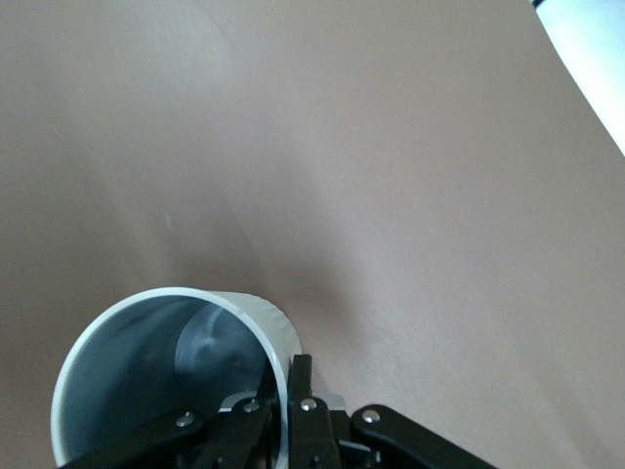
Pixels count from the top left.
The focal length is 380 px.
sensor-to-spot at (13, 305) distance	25.1cm
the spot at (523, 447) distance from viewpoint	23.6cm
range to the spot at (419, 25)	27.5cm
